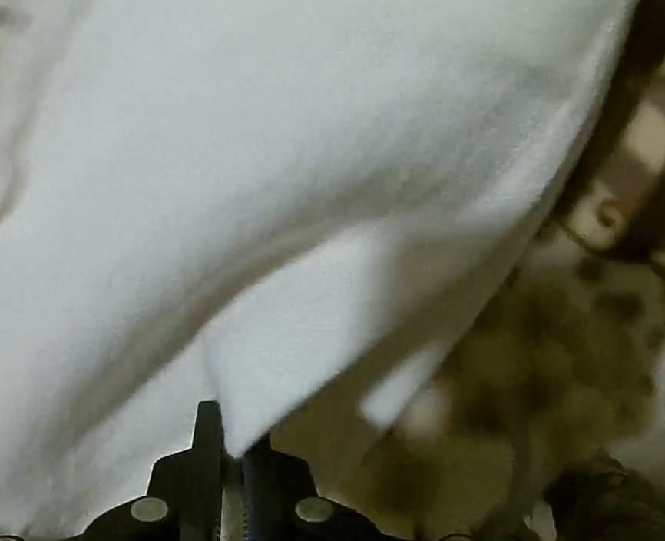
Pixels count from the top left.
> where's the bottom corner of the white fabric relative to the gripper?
The corner of the white fabric is between the two black gripper jaws.
> Can you tell me whether pixel 192,357 or pixel 636,235 is closer to the camera?
pixel 636,235
> How far away does the spot at 309,79 sit from the point where this was shot? In centimeters, please. Digits only.
10.6
> Quick check: how far is the spot at 309,79 from pixel 83,466? In centimeters, please. Digits only.
15.5
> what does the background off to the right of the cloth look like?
It's a blurry, dim area with brown and cream patches, some of them patterned.
> Are the camera and pixel 83,466 less than 7.1 cm apart? Reply YES or NO.
NO
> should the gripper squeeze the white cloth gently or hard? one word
Gently
